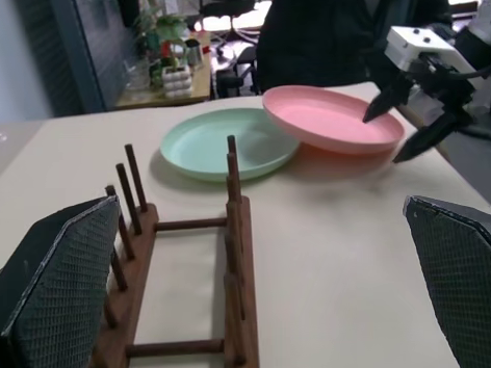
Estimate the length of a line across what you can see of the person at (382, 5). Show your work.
True size ≈ 42.4 cm
Edge pixels: (270, 6), (448, 5)
Size in the image = √((448 - 270)² + (6 - 5)²) = 178 px
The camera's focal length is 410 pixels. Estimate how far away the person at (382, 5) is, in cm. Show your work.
Distance from the camera = focal length · true size / size in the image = 410 · 42.4 / 178 = 97.7 cm
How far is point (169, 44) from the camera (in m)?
1.335
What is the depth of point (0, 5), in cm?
97.7
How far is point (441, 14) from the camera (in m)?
0.971
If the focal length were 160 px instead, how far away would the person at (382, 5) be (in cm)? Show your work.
Distance from the camera = focal length · true size / size in the image = 160 · 42.4 / 178 = 38.1 cm
